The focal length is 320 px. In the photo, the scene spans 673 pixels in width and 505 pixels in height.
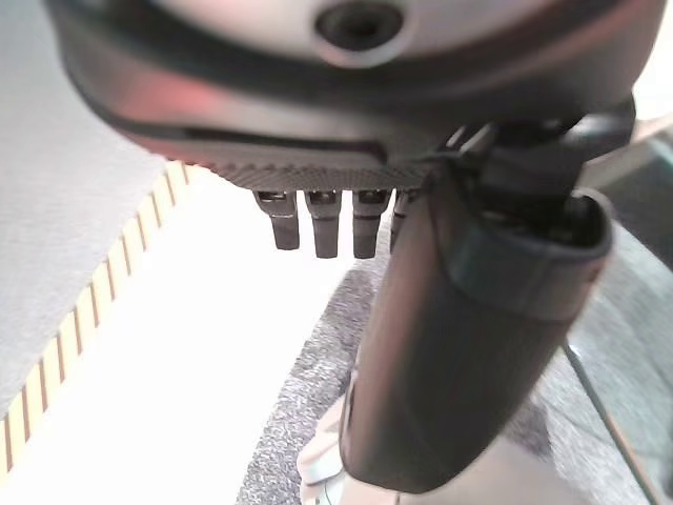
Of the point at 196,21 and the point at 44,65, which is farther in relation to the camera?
the point at 44,65

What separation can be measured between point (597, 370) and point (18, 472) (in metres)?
1.038

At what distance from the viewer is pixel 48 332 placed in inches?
25.04

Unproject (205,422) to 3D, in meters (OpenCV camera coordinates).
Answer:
(-0.256, 0.273, 0.555)

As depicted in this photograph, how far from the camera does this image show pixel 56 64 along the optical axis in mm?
826

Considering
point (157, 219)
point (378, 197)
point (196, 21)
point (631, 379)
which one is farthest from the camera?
point (157, 219)

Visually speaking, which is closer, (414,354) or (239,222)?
(414,354)

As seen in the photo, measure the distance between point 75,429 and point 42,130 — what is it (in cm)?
71.5

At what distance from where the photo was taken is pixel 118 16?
44 millimetres

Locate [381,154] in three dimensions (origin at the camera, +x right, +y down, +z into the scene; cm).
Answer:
(0.6, -2.2, 6.3)

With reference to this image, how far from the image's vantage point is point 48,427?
57.5 cm

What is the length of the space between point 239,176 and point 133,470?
0.690m

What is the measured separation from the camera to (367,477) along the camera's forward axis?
7.7 cm

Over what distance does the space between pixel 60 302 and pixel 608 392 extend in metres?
1.043

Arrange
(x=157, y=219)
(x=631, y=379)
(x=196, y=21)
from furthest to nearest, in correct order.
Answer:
(x=157, y=219)
(x=631, y=379)
(x=196, y=21)

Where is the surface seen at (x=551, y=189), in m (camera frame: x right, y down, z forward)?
(0.036, -0.014, 0.057)

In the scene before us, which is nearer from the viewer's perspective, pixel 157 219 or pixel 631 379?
pixel 631 379

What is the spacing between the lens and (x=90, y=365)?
1.981 feet

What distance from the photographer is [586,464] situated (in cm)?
49.2

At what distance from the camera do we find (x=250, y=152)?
0.212ft

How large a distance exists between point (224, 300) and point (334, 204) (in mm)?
538

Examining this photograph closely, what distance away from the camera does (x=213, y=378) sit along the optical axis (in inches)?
22.69

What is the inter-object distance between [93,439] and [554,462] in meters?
0.785
